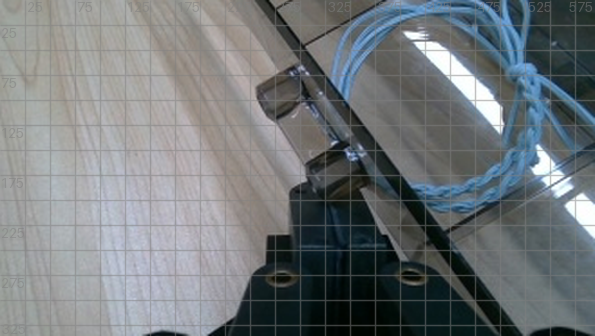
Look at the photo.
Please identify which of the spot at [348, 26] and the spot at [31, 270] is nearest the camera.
spot at [31, 270]
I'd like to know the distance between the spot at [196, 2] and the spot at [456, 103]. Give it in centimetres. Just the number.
11.8
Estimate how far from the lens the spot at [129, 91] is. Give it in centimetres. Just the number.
15.4
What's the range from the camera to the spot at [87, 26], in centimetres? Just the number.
17.3
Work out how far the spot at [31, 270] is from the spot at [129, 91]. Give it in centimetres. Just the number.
7.3
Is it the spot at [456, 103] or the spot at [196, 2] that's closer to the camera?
spot at [456, 103]
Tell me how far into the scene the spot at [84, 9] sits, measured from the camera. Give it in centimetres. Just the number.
17.8
